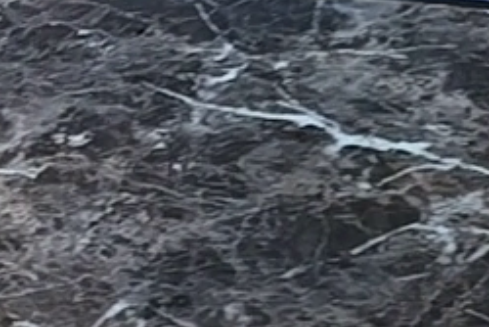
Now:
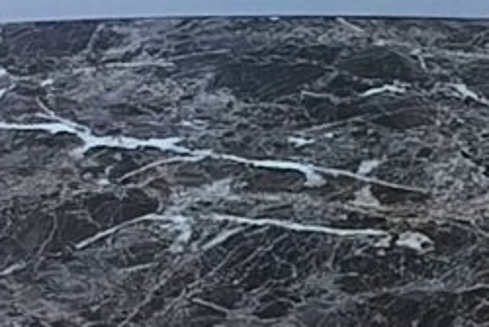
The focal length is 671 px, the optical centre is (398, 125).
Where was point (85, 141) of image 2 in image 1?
[336, 139]
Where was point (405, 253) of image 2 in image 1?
out of view
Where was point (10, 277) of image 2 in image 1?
[292, 280]
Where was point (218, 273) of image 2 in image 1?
[483, 286]
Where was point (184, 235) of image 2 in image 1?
[450, 247]
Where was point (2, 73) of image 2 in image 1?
[229, 48]
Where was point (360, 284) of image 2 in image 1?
out of view
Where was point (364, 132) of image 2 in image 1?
out of view
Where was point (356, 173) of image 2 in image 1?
out of view
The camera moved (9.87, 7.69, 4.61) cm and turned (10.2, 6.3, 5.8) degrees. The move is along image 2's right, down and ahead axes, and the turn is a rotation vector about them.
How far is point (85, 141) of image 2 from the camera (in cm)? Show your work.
Same point in image 1: (336, 139)
Lens distortion: too large to triangulate
Estimated depth ≈ 34.9 cm
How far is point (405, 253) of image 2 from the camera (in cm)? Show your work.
Same point in image 1: out of view, so can't triangulate
Estimated depth ≈ 30.0 cm
